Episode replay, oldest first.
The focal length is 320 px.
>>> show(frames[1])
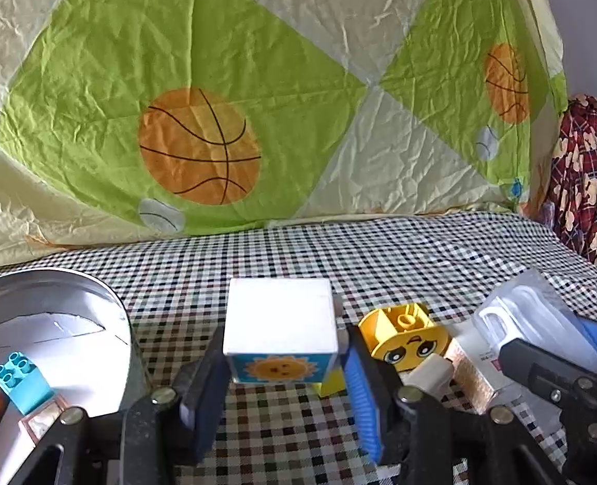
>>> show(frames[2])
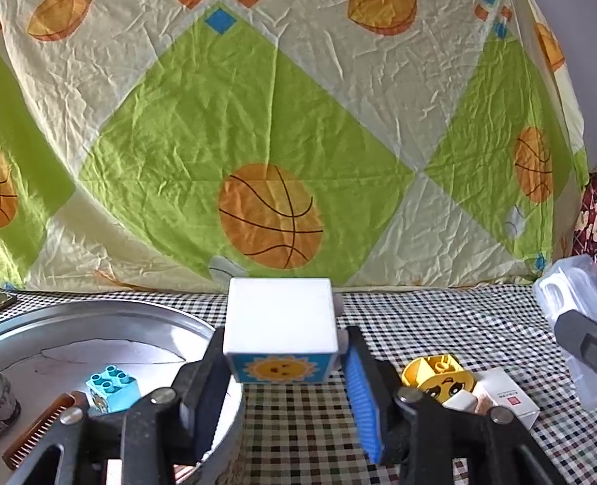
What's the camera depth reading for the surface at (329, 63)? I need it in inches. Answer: 16.8
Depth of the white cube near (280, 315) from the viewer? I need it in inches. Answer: 4.2
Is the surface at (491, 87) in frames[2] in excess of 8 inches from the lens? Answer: yes
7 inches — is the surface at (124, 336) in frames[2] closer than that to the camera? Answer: no
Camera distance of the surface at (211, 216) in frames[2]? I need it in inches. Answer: 17.5
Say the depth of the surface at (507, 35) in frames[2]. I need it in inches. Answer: 18.1
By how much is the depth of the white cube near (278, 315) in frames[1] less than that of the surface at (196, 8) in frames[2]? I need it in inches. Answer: 10.4
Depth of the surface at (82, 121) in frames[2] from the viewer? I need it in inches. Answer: 14.8
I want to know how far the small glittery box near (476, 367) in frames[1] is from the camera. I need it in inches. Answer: 7.0
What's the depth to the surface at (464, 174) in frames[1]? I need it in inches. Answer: 19.5
